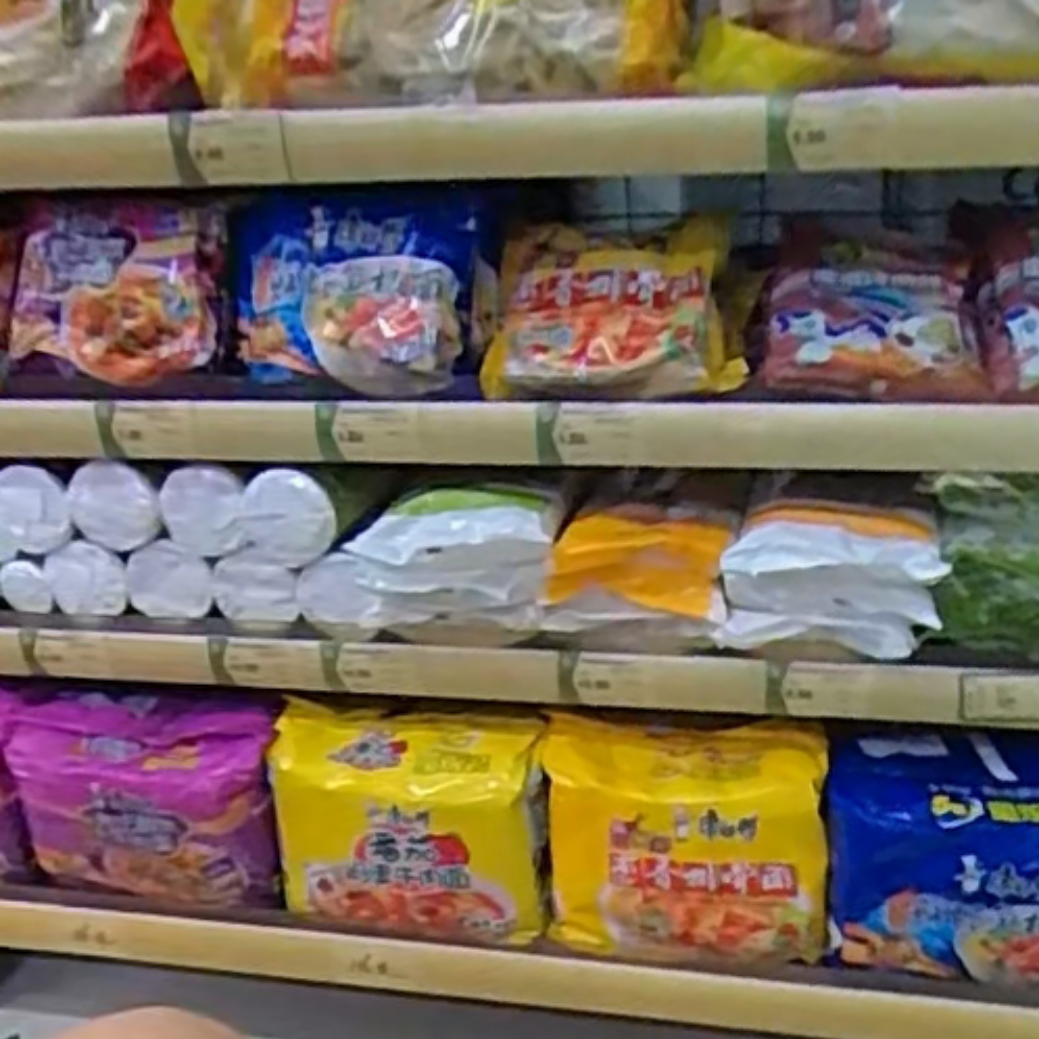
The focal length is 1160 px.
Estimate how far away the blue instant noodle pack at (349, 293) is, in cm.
75.5
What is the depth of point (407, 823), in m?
0.83
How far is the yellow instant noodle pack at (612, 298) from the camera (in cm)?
75.4
